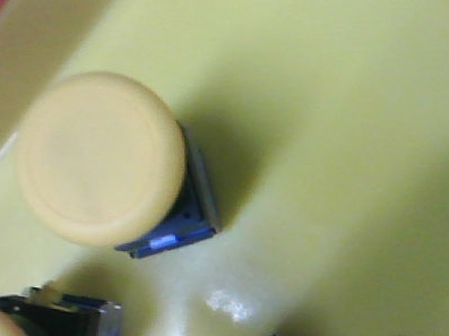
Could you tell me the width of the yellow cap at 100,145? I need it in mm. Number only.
37
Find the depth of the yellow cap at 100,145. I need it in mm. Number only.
123
